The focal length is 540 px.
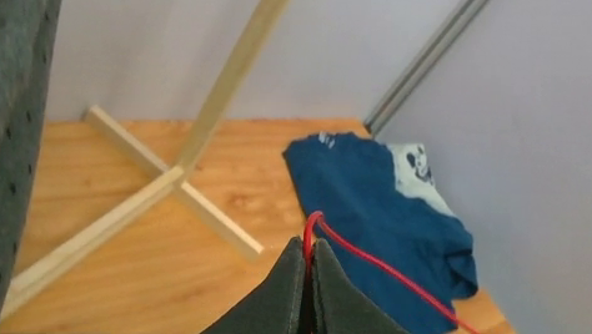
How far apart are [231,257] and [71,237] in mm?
181

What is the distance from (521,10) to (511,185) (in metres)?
0.28

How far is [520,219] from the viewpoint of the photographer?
0.87 metres

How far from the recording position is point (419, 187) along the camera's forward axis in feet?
2.90

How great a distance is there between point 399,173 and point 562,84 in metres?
0.28

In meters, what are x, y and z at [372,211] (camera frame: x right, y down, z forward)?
(0.115, 0.066, 0.800)

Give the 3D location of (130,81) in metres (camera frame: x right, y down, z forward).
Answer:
(-0.203, -0.105, 0.670)

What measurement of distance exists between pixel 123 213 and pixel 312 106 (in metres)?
0.45

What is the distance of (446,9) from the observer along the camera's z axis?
0.90 m

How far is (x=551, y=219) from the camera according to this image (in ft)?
2.74

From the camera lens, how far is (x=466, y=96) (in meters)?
0.93

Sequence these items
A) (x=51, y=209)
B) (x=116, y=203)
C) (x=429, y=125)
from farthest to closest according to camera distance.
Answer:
1. (x=429, y=125)
2. (x=116, y=203)
3. (x=51, y=209)

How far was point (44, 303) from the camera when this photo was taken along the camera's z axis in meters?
0.49

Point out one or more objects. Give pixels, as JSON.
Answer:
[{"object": "thin red cable", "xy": [385, 268]}]

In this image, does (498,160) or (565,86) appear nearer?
(565,86)

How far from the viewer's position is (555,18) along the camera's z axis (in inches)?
32.01

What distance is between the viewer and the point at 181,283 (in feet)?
1.92

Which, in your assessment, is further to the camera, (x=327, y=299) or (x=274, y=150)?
(x=274, y=150)
